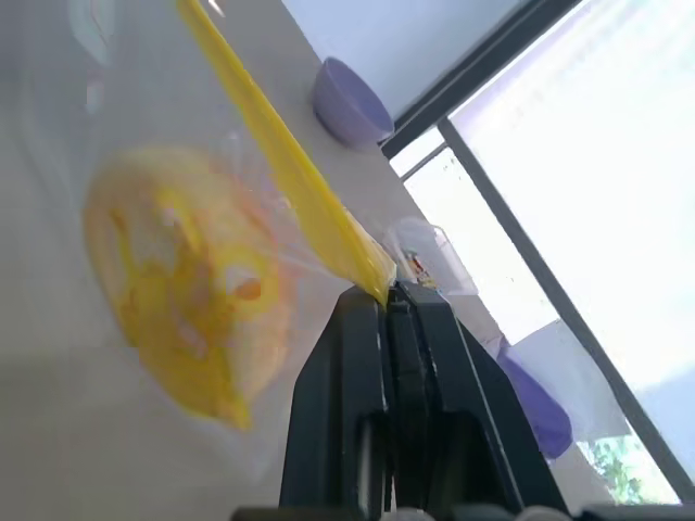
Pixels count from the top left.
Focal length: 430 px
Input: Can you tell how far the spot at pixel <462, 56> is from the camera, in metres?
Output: 0.831m.
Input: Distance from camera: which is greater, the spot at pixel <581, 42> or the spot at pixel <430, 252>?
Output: My answer is the spot at pixel <581, 42>.
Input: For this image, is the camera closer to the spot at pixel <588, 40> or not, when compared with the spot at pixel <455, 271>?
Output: no
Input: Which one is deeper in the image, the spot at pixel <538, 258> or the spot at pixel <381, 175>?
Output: I think the spot at pixel <538, 258>.
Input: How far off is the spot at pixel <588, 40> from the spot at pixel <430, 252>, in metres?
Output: Roughly 0.557m.
